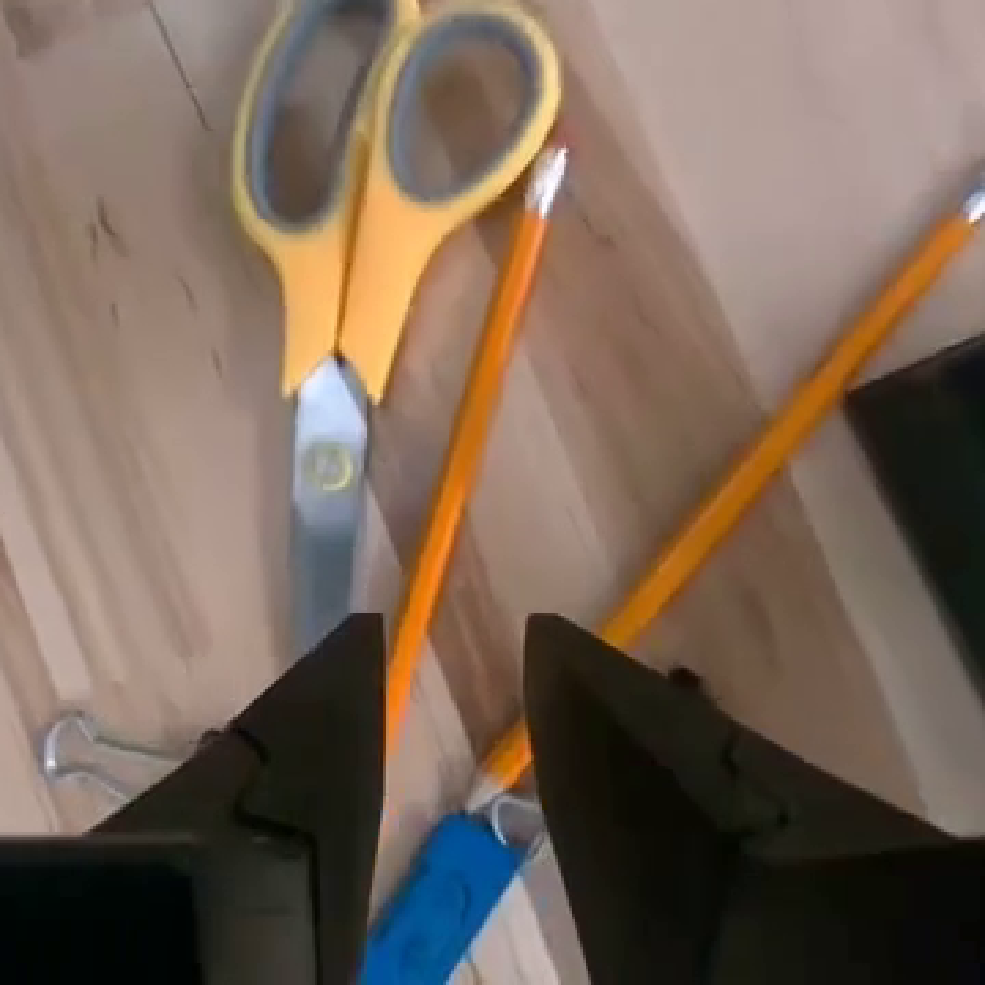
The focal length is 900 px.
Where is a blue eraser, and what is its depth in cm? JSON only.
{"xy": [444, 890], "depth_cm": 18.5}
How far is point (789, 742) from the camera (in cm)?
18.5
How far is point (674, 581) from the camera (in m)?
0.184
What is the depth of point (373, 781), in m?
0.087
